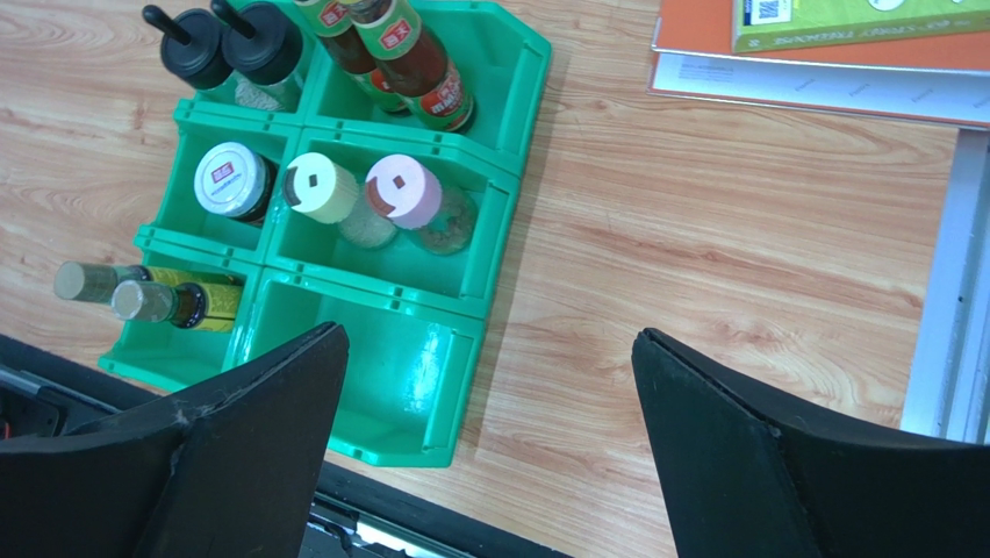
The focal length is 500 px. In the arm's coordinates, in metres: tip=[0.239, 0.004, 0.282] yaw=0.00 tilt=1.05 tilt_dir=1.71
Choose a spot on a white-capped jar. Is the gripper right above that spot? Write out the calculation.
White-capped jar: pixel (235, 173)
Where the gripper would land: (566, 347)
Error right in the image ~ -0.254 m
Error up in the image ~ 0.138 m
Image right, in the arm's axes = (cos(yaw), sin(yaw)) = (cos(0.00), sin(0.00)) = (1.000, 0.000)
Image up, in the arm's axes = (-sin(yaw), cos(yaw)) = (0.000, 1.000)
Move = error right * image right + error up * image up = -0.254 * (1.000, 0.000) + 0.138 * (0.000, 1.000) = (-0.254, 0.138) m
Target = tip + move = (0.239, 0.004) + (-0.254, 0.138) = (-0.015, 0.142) m
Length of the move = sqrt((-0.254)**2 + 0.138**2) = 0.289 m
Lined up (within 0.02 m)? 0.289 >= 0.02, so no
